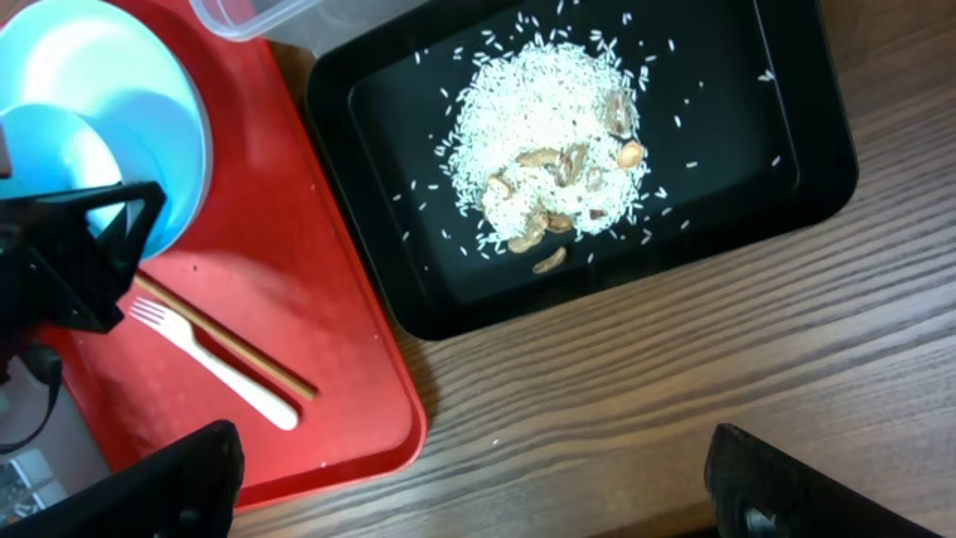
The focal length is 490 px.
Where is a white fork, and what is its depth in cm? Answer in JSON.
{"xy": [151, 313], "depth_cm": 38.5}
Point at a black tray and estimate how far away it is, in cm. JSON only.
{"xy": [755, 120], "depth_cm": 28.2}
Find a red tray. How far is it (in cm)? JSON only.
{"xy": [263, 266], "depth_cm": 36.2}
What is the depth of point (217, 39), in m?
0.33
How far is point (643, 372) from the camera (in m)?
0.33
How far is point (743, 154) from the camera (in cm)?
28.7
